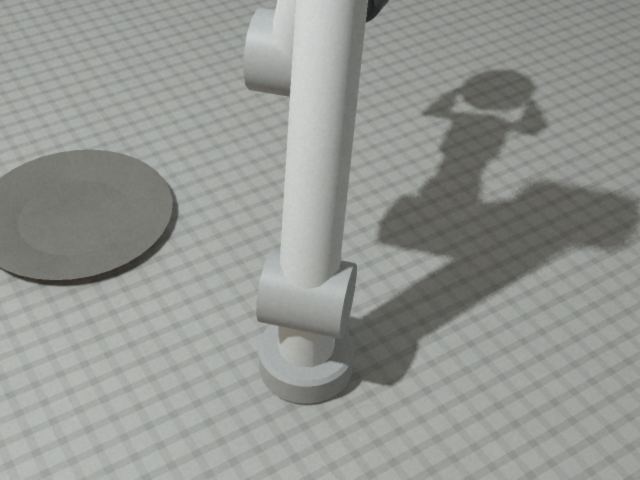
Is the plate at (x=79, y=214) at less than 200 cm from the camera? Yes.
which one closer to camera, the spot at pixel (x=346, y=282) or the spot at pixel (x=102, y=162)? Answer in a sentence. Comparing the spot at pixel (x=346, y=282) with the spot at pixel (x=102, y=162), the nearer to the camera is the spot at pixel (x=346, y=282).
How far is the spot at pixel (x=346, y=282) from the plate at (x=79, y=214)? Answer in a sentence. The estimated distance from the plate at (x=79, y=214) to the spot at pixel (x=346, y=282) is 41.2 cm.
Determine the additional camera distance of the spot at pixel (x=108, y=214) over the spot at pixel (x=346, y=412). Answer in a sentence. Subtracting the depth of the spot at pixel (x=346, y=412) from that of the spot at pixel (x=108, y=214) gives 19.2 cm.
